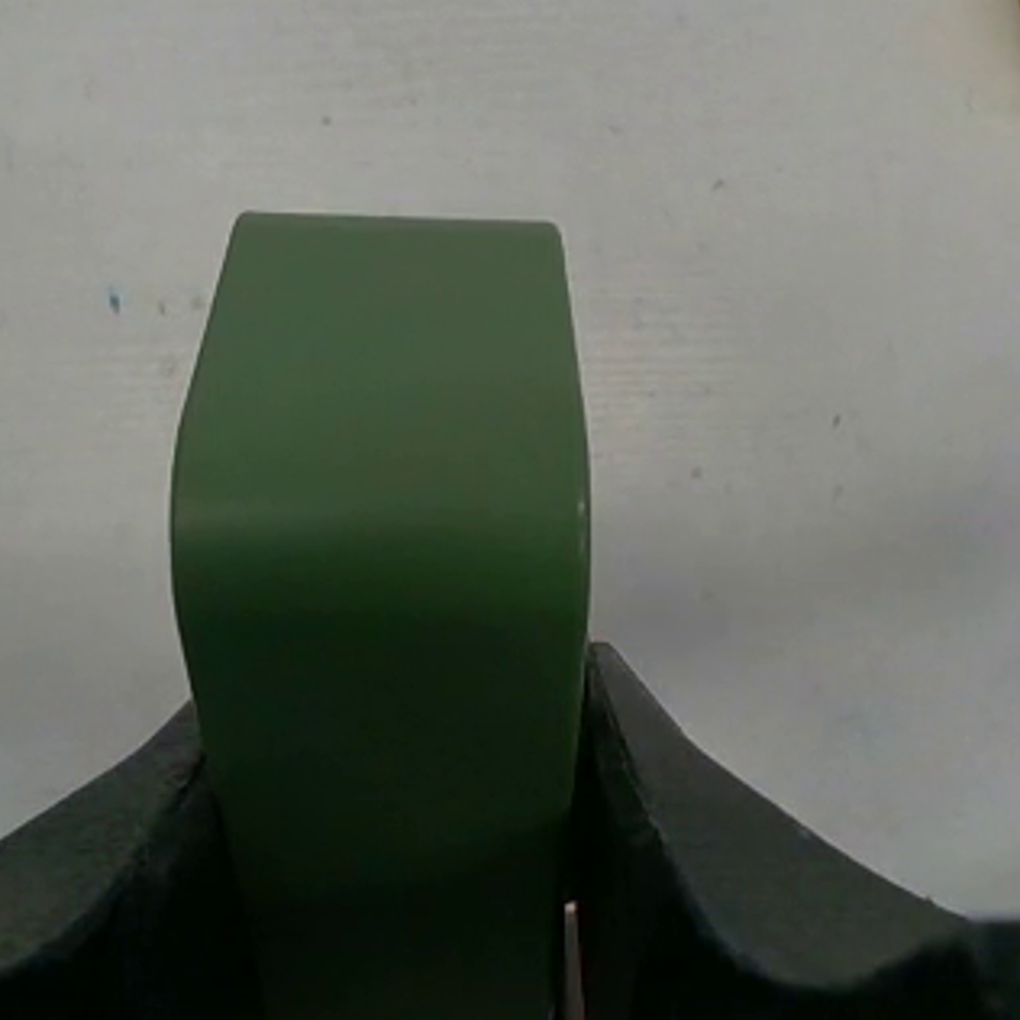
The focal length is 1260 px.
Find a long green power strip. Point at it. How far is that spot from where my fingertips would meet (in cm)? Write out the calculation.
Where the fingertips would meet: at (438, 657), depth ≈ 14.8 cm
Long green power strip: at (382, 437), depth ≈ 8.6 cm
Ahead = object depth - fingertip depth = 8.6 - 14.8 = -6.2 cm
Right of the fingertips ≈ 0.0 cm
Down from the fingertips ≈ -2.5 cm
Straight-line distance = √(ahead² + right² + down²) = √((-6.2)² + 0.0² + (-2.5)²) = 6.7 cm
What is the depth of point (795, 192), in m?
0.343
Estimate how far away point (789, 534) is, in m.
0.333
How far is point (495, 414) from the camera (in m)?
0.088
